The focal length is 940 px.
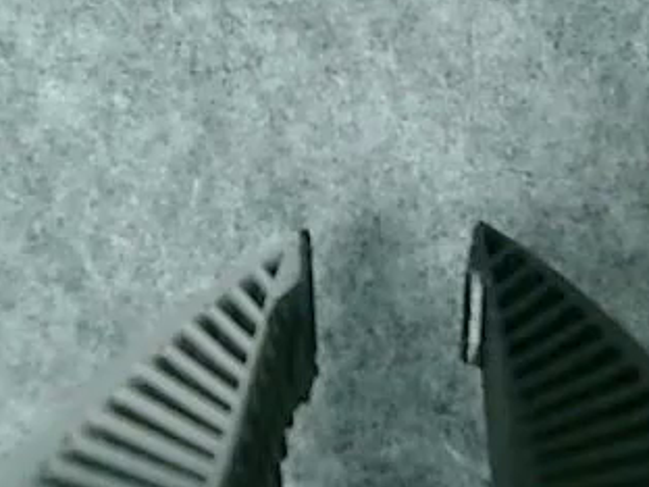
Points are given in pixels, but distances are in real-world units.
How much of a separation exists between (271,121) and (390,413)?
0.047m

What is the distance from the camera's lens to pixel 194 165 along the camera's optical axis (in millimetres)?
139

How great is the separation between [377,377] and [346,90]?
4.3 cm

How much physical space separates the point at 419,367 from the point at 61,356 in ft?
0.171

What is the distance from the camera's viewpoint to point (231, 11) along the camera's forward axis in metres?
0.136

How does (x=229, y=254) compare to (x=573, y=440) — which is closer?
(x=573, y=440)

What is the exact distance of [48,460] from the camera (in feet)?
0.301

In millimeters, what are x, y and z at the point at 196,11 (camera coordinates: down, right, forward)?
(-33, -19, 136)

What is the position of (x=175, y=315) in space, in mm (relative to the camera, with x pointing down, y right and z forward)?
(8, -17, 111)

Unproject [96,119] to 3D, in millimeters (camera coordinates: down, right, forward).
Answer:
(-18, -32, 136)

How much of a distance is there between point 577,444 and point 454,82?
0.206ft

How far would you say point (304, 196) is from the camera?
140 millimetres

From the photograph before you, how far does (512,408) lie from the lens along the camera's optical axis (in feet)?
0.332

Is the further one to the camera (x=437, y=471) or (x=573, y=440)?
(x=437, y=471)

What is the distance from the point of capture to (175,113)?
137mm

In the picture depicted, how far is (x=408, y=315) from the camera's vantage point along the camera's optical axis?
0.144 m

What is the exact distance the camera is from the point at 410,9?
0.138 metres

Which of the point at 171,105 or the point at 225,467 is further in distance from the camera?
the point at 171,105

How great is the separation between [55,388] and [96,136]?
37 mm

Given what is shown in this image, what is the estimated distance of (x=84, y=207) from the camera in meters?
0.138
